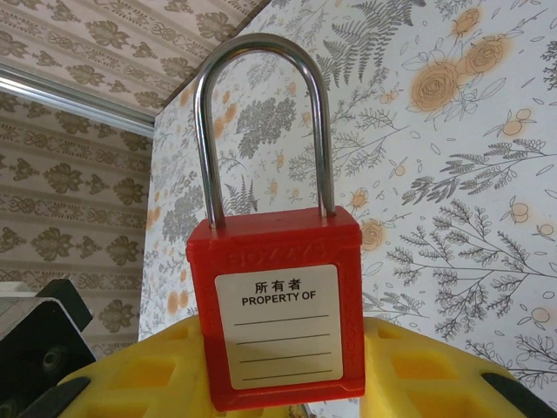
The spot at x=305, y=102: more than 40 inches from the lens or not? No
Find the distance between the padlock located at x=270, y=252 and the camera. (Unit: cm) 7.4 centimetres
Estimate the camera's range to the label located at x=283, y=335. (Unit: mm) 81 millimetres
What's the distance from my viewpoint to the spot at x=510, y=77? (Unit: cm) 25.0 centimetres
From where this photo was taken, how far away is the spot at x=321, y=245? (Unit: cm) 7.4 centimetres
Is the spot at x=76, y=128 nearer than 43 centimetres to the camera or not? No
